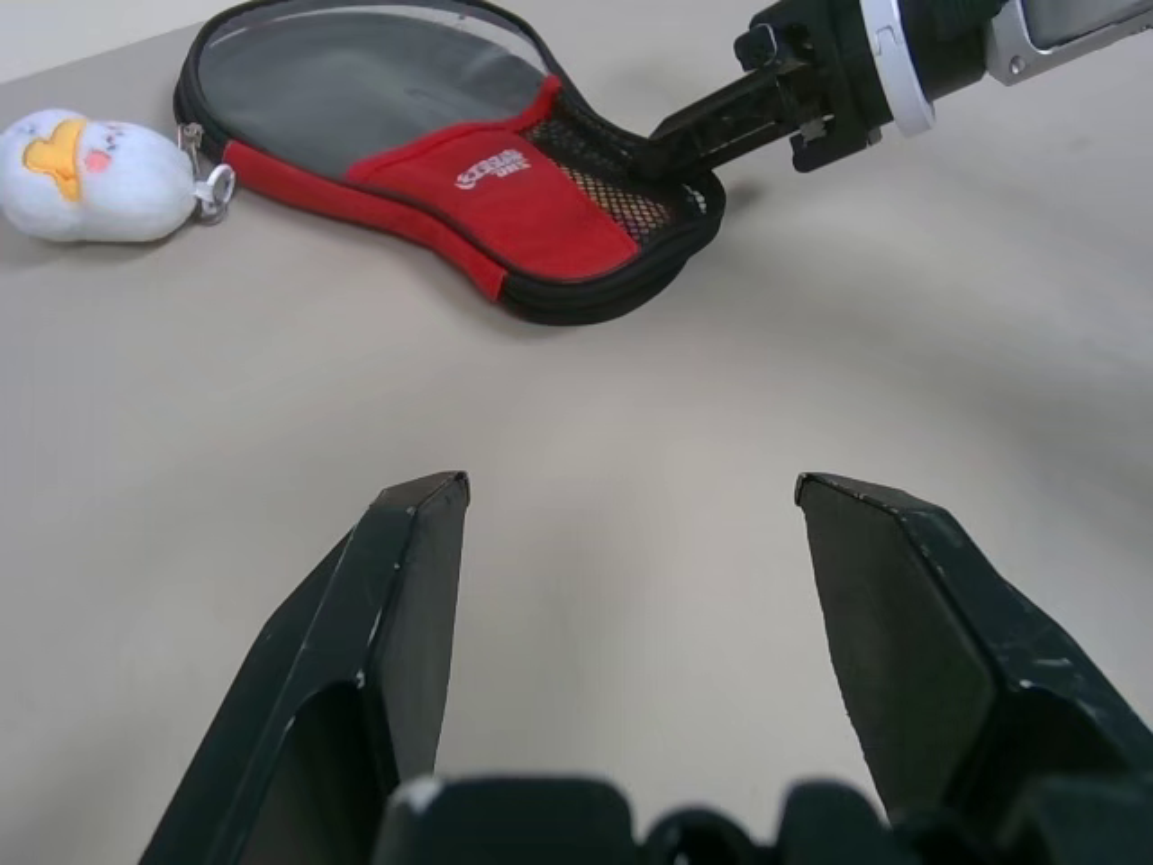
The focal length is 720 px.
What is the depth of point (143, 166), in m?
0.268
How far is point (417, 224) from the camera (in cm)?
28.0
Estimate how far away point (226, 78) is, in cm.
33.1
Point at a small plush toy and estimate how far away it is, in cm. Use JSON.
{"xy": [81, 179], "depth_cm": 25.7}
